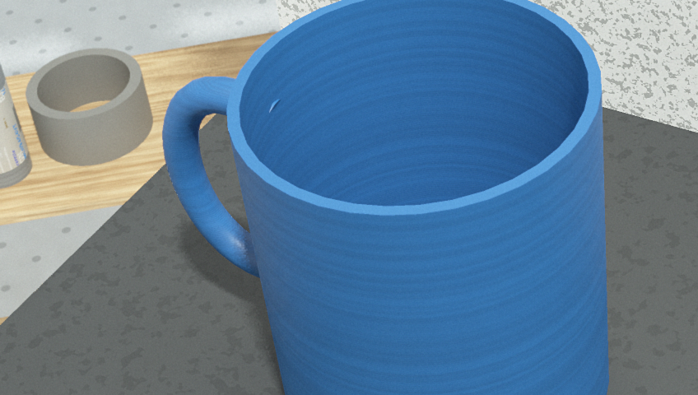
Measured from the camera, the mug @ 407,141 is 17.7 inches away.
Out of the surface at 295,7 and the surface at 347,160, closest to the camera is the surface at 347,160.
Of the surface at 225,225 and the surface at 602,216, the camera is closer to the surface at 602,216.
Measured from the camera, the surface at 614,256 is 18.9 inches away.
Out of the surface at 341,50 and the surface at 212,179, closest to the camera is the surface at 341,50.
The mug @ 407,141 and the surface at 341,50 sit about 1.5 inches from each other.
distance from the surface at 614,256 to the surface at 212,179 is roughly 5.3 inches
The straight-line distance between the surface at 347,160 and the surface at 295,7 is 5.9 inches.
